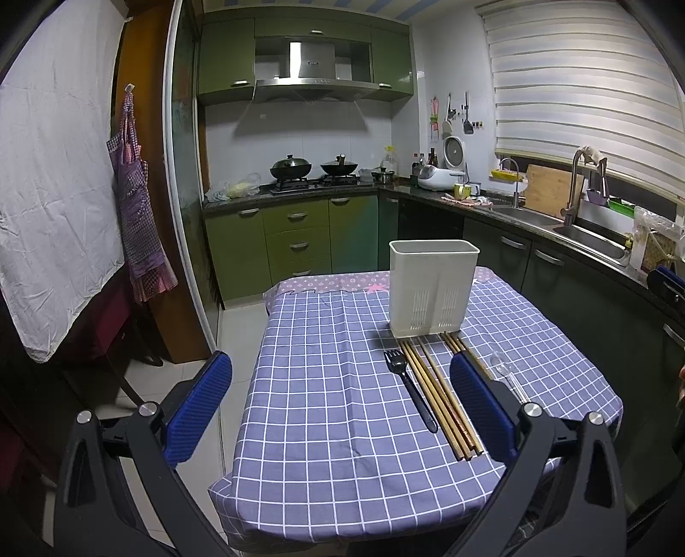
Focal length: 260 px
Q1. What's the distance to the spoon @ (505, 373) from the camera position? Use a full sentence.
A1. From the lens, the spoon @ (505, 373) is about 339 mm away.

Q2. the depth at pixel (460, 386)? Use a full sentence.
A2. From where the picture was taken, pixel (460, 386) is about 98 mm away.

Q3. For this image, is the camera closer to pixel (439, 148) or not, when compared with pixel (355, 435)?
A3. no

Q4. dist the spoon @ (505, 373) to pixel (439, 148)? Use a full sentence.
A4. The actual distance between the spoon @ (505, 373) and pixel (439, 148) is close to 2020 mm.

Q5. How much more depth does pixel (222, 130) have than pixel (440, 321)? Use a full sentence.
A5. Measured from the camera, pixel (222, 130) sits behind pixel (440, 321) by 1347 mm.

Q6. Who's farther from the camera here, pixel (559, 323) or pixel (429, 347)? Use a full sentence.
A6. In this photo, of pixel (559, 323) and pixel (429, 347), the more distant one is pixel (559, 323).

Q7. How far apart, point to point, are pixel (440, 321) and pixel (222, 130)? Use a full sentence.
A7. A straight line from pixel (440, 321) to pixel (222, 130) would be 2221 mm long.

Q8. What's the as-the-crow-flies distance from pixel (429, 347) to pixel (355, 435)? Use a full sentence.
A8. Going straight from pixel (429, 347) to pixel (355, 435) covers 206 mm.

